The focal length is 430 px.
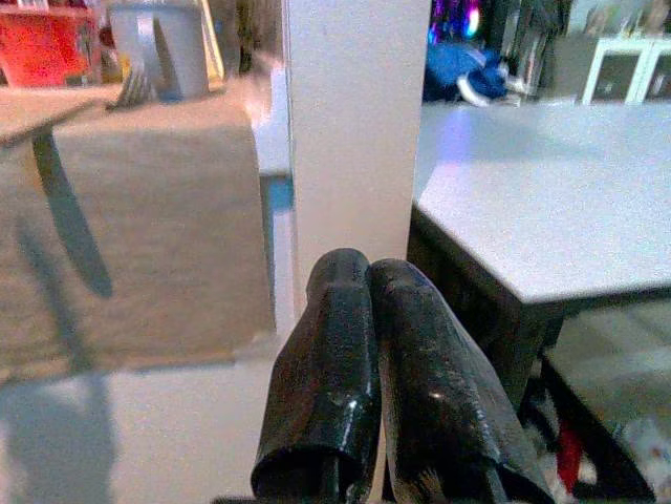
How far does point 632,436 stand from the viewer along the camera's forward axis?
3.125 feet

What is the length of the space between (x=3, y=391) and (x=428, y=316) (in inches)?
16.82

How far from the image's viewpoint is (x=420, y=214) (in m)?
0.36

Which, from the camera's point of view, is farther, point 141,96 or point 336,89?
point 141,96

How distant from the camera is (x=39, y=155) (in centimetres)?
26.5

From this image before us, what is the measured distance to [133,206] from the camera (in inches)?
11.49

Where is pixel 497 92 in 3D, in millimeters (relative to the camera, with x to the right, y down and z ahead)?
(384, -374, 1012)

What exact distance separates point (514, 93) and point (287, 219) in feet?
3.19

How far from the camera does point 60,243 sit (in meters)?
0.29

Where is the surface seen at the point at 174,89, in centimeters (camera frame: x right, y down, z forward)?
(-14.4, -14.2, 37.5)

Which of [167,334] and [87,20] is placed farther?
[87,20]

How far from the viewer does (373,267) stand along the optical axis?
0.09 m

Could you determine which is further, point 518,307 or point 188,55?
point 188,55

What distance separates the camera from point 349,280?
77 mm

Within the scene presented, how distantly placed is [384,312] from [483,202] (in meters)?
0.33

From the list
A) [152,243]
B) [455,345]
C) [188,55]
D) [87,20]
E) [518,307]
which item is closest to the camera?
[455,345]

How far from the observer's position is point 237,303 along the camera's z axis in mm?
350

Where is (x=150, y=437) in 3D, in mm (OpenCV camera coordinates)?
(-181, 182, 413)

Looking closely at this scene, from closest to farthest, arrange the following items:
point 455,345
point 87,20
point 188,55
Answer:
point 455,345 < point 188,55 < point 87,20

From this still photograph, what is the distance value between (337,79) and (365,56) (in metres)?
0.02

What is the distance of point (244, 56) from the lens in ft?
2.31

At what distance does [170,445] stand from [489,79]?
0.98 meters

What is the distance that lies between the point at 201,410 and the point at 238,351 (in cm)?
8.1
